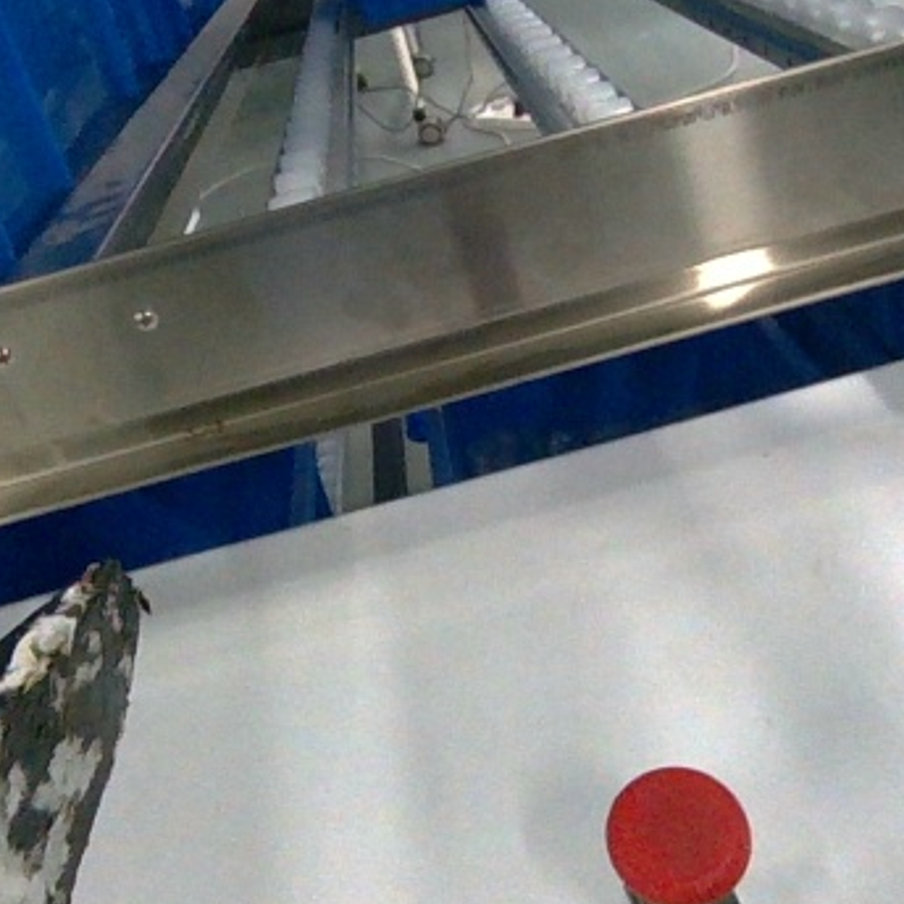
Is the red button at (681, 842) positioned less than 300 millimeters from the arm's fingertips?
Yes
